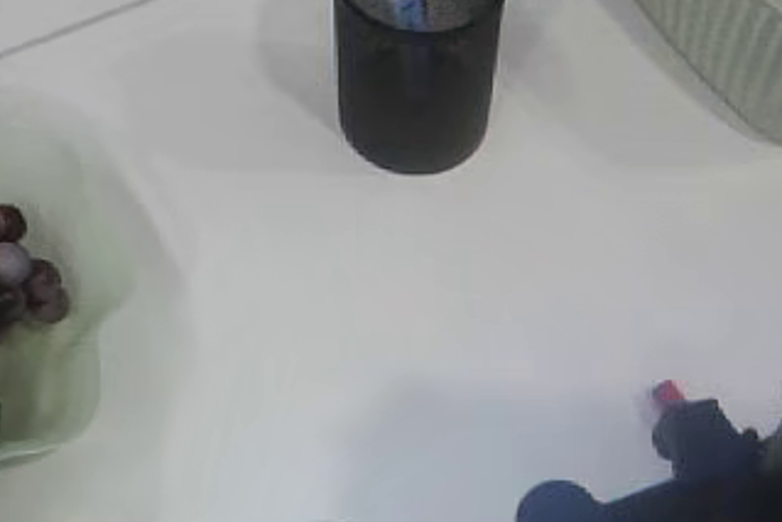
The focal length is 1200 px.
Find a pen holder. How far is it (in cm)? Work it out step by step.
Pixel: (417, 42)
Edge pixels: (337, 44), (498, 34)
Span in pixels = sqrt((498 - 337)^2 + (44 - 34)^2) = 161 px
Actual span ≈ 7.5 cm
Depth = focal length * actual span / span in pixels = 1200 * 7.5 / 161 = 55.9 cm
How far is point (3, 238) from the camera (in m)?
0.532
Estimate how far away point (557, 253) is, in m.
0.611
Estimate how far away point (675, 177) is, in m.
0.635
